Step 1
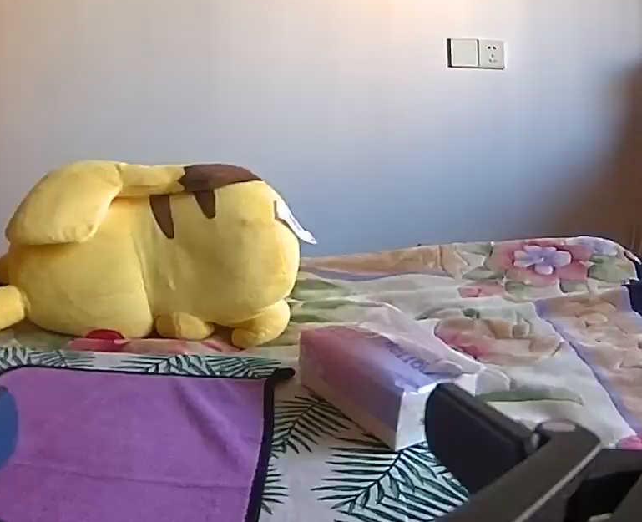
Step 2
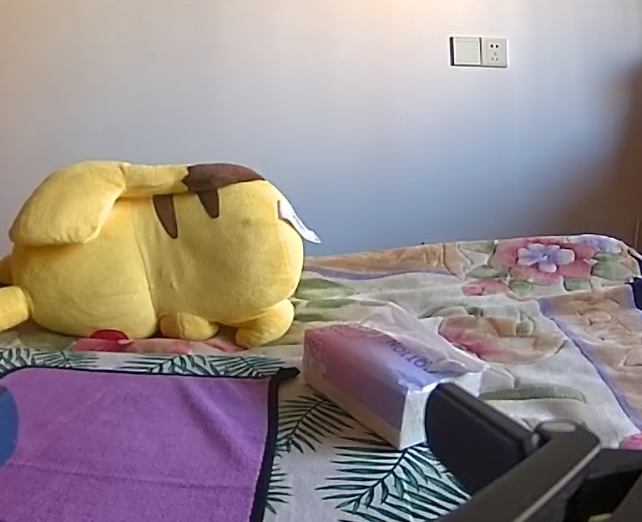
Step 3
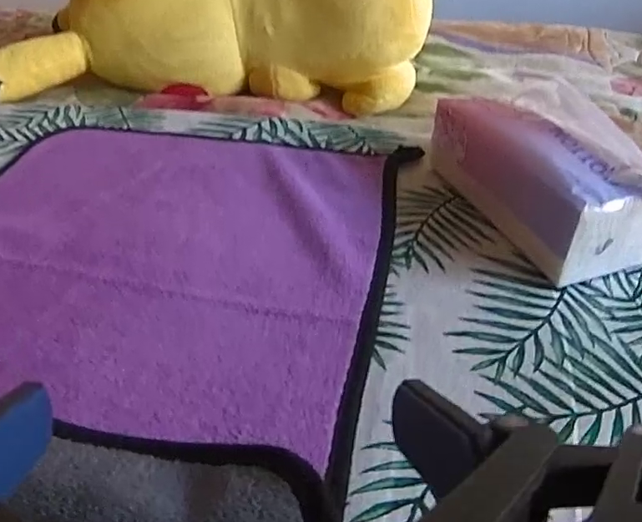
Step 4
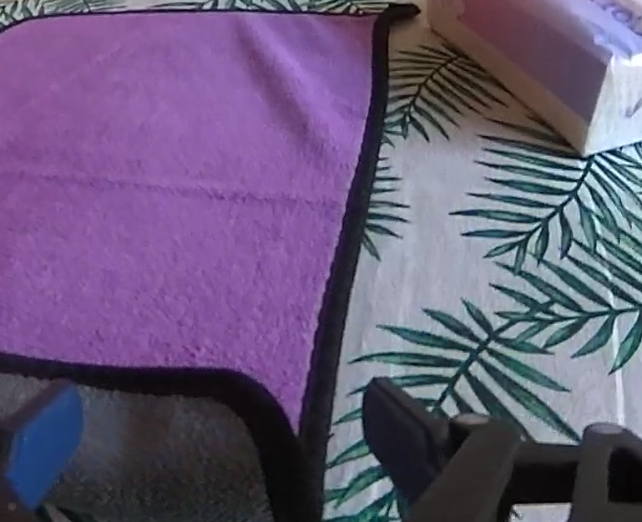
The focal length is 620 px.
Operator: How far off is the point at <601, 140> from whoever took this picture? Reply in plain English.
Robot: That's 27 cm.
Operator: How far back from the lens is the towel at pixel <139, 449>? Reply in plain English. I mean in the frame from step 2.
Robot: Around 46 cm.
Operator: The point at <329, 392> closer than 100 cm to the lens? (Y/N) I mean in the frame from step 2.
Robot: Y
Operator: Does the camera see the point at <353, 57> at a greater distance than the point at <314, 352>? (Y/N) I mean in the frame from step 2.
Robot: Y
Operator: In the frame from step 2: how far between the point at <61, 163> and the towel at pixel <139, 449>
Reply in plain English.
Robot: Straight line: 150 cm.
